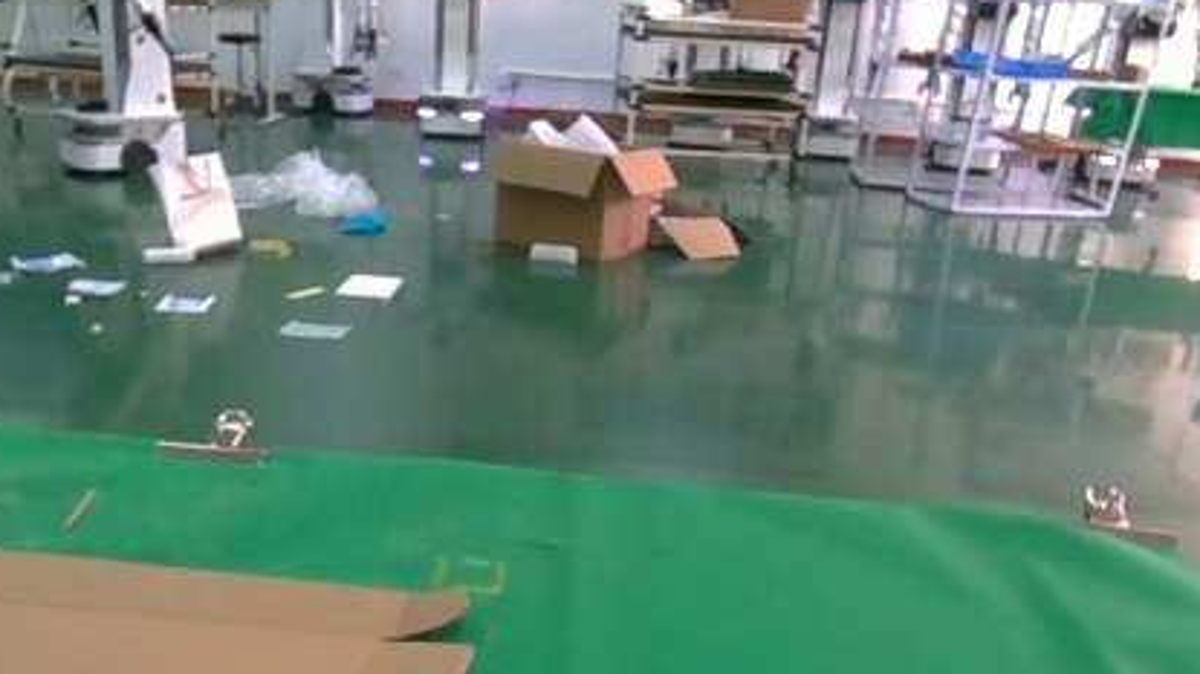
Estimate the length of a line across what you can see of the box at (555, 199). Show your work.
Actual size ≈ 56.2 cm
Endpoints: (498, 195), (648, 208)
Apparent size = √((648 − 498)² + (208 − 195)²) = 151 px
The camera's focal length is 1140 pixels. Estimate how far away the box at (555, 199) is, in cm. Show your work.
Distance = focal length × actual size ÷ apparent size = 1140 × 56.2 ÷ 151 = 424.3 cm
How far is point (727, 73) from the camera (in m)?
5.407
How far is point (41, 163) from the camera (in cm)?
506.4
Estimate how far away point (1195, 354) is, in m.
3.502
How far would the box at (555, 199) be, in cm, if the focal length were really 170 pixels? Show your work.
Distance = focal length × actual size ÷ apparent size = 170 × 56.2 ÷ 151 = 63.3 cm
